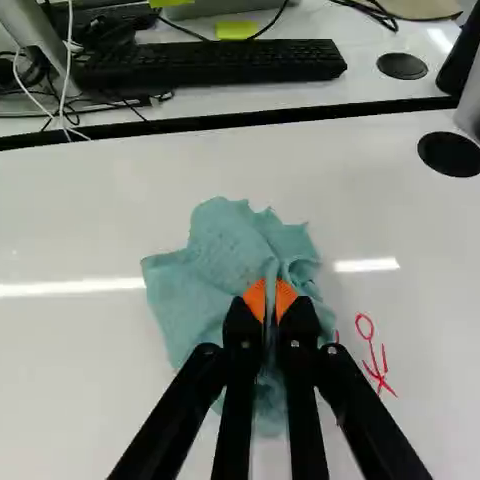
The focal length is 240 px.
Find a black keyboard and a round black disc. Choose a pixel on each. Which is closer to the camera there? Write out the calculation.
Black keyboard: at (153, 65), depth ≈ 38.3 cm
Round black disc: at (397, 65), depth ≈ 42.4 cm
Comparison: 38.3 < 42.4
Answer: black keyboard
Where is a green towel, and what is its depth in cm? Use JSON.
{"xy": [189, 297], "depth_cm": 20.2}
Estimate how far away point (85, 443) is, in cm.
18.7
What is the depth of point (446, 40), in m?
0.467
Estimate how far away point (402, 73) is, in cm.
41.2
